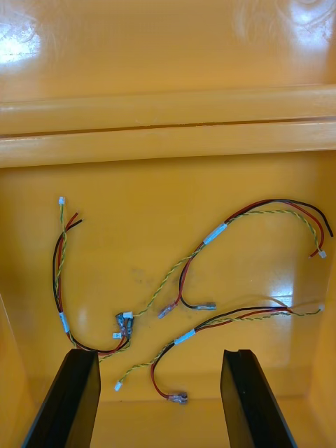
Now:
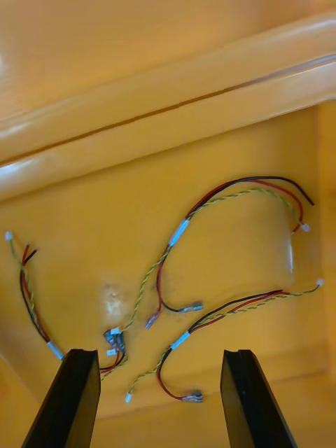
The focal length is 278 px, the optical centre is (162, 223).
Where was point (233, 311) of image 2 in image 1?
[241, 318]
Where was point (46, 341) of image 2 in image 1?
[59, 311]
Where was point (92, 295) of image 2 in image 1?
[118, 274]
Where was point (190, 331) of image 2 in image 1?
[196, 329]
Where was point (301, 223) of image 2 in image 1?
[319, 250]
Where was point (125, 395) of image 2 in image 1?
[115, 383]
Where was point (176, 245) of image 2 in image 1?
[209, 245]
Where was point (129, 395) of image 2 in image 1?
[119, 384]
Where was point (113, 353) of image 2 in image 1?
[119, 337]
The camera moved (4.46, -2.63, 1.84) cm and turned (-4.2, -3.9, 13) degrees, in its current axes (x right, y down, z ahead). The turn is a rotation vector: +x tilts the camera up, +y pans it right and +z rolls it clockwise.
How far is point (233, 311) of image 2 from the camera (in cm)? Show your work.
In image 1: (241, 318)
Lens distortion: small
With the camera's turn undone = (241, 318) rotated by (4.2, 3.9, -13) degrees = (277, 276)
Shift in x = 277 - 233 = 44 px
Pixels from centre = 277 - 162 = 115 px
Depth = (focal length * move right - pixels from centre * move ahead) / shift = (278 * 4.46 - 115 * 1.84) / 44 = (1239.88 - 211.6) / 44 = 1028.28 / 44 = 23.4 cm
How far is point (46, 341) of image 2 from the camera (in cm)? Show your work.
In image 1: (59, 311)
Lens distortion: small
With the camera's turn undone = (59, 311) rotated by (4.2, 3.9, -13) degrees = (101, 305)
Shift in x = 101 - 46 = 55 px
Pixels from centre = 101 - 162 = -61 px
Depth = (focal length * move right - pixels from centre * move ahead) / shift = (278 * 4.46 - (-61) * 1.84) / 55 = (1239.88 - (-112.24)) / 55 = 1352.12 / 55 = 24.6 cm
